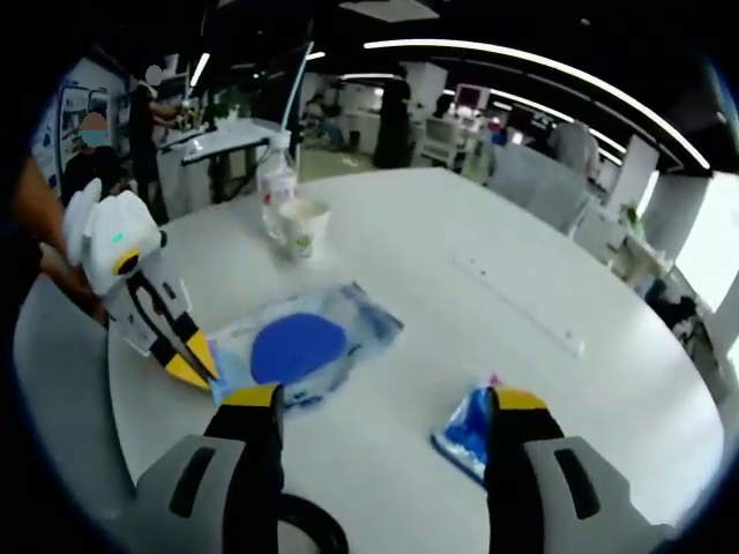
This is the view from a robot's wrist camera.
Taking depth into account, point (460, 167) and point (455, 402) are one hundred twenty-six inches apart.
The depth of the packet seen at (469, 425) is eight inches.
The distance from the packet seen at (469, 425) to point (306, 266) is twelve inches.
Of point (478, 337) and point (455, 402), the one in front from the camera's view is point (455, 402).
